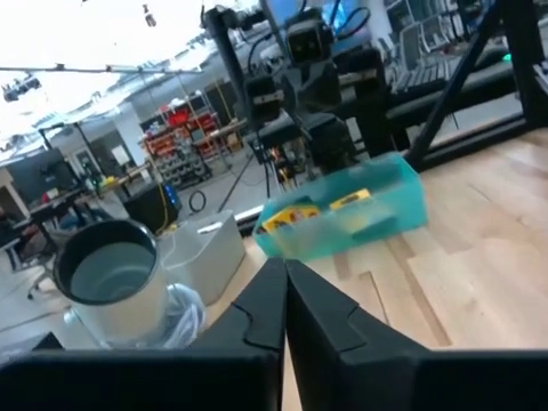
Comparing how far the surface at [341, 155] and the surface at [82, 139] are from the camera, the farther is the surface at [82, 139].
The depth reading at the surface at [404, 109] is 100.3 centimetres.
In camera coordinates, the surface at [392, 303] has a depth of 35.9 centimetres.
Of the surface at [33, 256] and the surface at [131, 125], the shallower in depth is the surface at [33, 256].
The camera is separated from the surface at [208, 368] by 3.5 centimetres.
